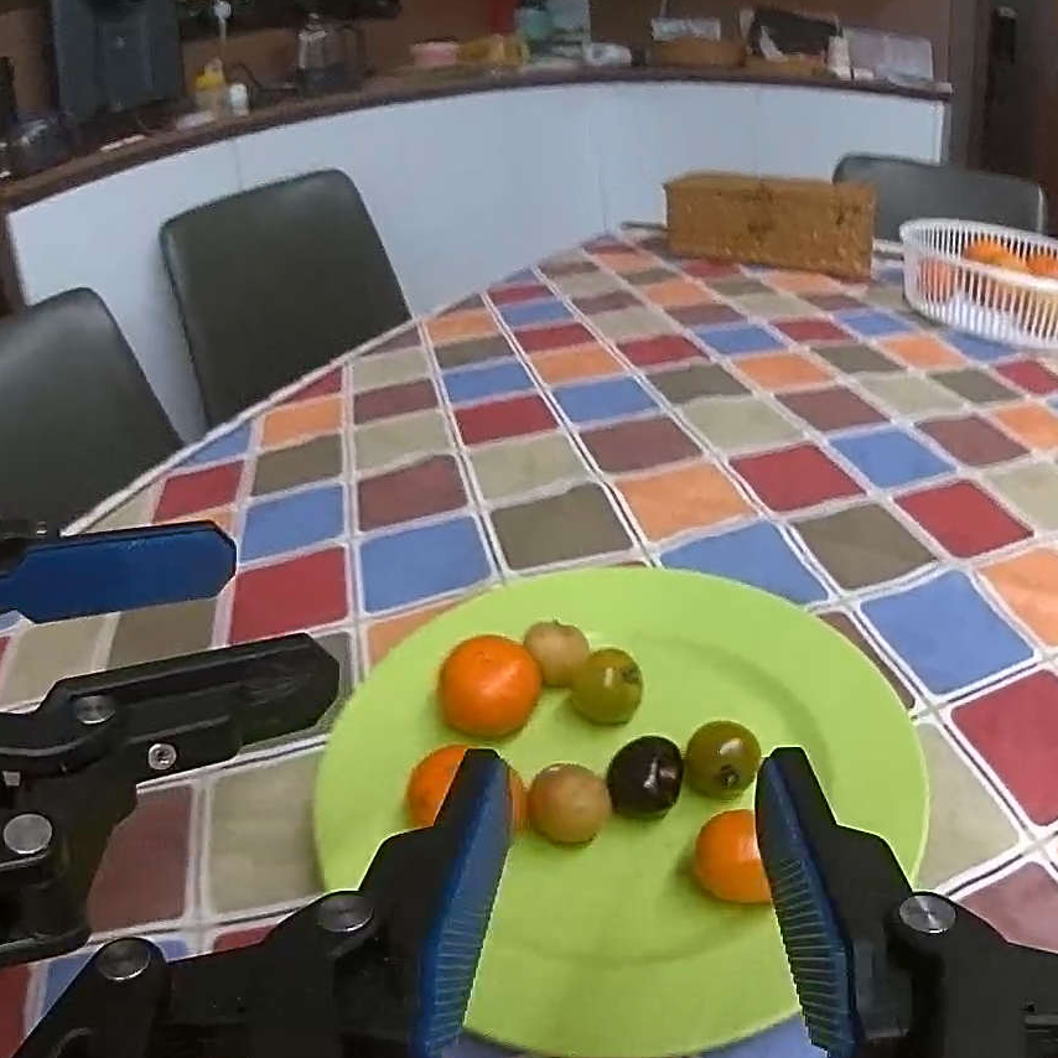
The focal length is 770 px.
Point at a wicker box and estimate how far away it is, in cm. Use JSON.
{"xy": [818, 226], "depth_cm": 81.2}
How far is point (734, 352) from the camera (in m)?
0.627
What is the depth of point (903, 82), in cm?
155.8
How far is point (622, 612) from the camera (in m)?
0.336
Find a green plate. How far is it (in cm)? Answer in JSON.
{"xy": [611, 958], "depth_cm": 21.2}
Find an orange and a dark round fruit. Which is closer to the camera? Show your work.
Orange: pixel (729, 869), depth ≈ 22.2 cm
Dark round fruit: pixel (646, 773), depth ≈ 25.2 cm
Comparison: 22.2 < 25.2
Closer: orange
